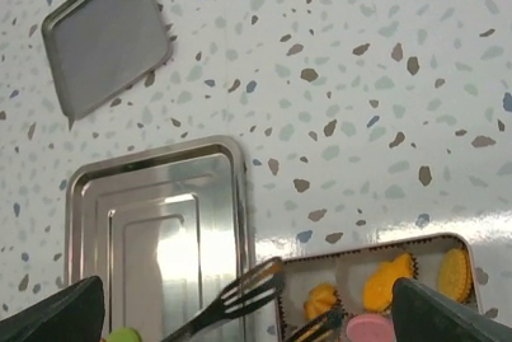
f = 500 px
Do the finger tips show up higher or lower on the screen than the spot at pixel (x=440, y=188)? lower
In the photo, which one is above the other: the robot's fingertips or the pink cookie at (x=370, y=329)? the robot's fingertips
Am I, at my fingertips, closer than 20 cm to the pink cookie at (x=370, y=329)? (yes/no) no
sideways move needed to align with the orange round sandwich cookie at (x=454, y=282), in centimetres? right: 17.6 cm
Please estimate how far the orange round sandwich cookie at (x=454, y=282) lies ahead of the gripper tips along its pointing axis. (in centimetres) 15.9 cm
